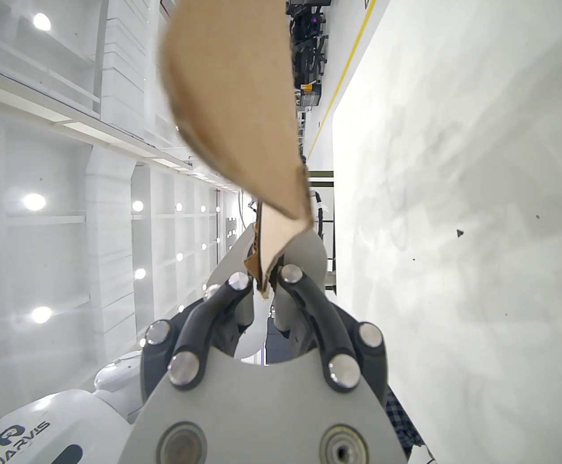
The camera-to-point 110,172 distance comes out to 3.70m.
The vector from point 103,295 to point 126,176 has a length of 2.25m.
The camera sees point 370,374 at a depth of 0.06m.
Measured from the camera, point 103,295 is 3.46m away.
